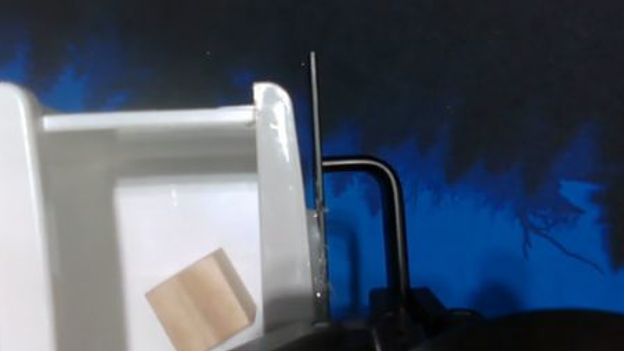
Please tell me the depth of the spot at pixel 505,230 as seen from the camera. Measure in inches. 14.9 inches
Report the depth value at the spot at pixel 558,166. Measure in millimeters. 379 millimeters
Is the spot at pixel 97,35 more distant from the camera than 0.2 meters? yes
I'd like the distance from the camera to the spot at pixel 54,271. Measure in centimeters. 17.6 centimeters
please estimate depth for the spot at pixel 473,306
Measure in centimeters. 37.6 centimeters
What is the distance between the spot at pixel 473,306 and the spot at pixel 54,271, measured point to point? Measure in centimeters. 26.6 centimeters
